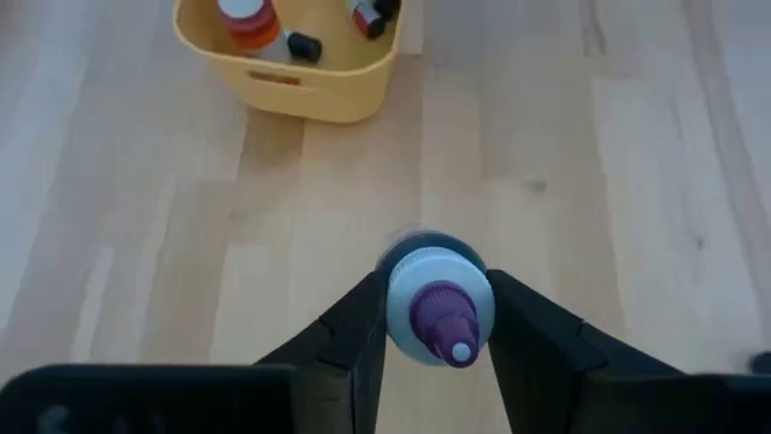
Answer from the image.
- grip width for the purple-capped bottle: 0.018 m
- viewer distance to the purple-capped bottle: 0.085 m
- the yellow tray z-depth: 0.256 m
